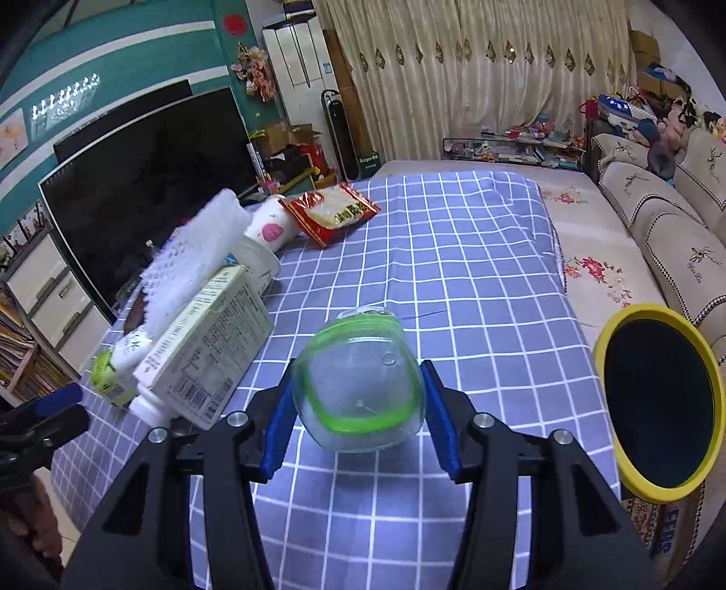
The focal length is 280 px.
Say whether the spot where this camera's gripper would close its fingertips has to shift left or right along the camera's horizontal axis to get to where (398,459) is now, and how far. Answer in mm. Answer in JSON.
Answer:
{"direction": "right", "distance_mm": 21}

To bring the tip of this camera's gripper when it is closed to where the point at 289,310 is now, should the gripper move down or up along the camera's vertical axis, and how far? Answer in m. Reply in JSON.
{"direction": "up", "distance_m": 0.025}

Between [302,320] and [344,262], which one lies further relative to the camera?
[344,262]

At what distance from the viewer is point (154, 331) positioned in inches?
7.87

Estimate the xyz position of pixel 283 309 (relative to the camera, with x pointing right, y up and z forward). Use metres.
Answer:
(-0.072, -0.011, 0.256)

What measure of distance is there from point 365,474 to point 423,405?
7.8 cm

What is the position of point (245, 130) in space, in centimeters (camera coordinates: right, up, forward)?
(-81.9, 120.2, 161.5)

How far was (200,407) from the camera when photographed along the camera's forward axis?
0.544 ft

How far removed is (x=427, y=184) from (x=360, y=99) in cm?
259.5

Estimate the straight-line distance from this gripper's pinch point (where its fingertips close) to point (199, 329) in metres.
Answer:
0.116

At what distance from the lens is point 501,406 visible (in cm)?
14.6

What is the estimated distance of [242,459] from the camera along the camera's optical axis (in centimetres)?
6.0

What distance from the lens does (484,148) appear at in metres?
1.932

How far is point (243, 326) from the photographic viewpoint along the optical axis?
204 millimetres

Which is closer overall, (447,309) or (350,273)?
(447,309)

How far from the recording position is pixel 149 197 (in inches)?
45.86

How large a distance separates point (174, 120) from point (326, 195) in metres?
1.636

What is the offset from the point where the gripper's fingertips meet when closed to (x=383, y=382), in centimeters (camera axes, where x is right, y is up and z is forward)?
(0.7, 0.8, -3.9)

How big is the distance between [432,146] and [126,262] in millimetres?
2622

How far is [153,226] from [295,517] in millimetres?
1671

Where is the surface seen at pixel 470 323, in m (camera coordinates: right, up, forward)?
(0.082, -0.019, 0.197)

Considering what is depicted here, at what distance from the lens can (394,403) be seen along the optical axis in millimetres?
91

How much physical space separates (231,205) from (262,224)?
0.104 meters

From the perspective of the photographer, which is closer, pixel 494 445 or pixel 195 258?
pixel 494 445

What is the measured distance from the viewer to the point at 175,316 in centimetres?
19.7

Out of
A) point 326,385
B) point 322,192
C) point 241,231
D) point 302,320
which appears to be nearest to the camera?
point 326,385

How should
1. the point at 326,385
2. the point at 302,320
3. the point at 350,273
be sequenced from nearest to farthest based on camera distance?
1. the point at 326,385
2. the point at 302,320
3. the point at 350,273
